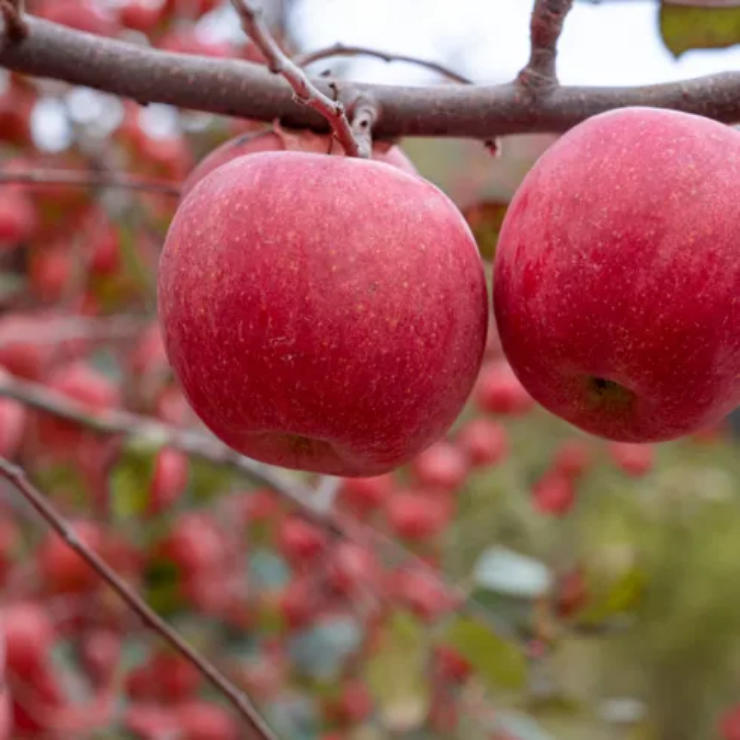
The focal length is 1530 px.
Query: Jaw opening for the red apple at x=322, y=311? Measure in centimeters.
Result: 8.0 centimeters
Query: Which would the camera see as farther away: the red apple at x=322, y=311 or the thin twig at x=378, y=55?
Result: the thin twig
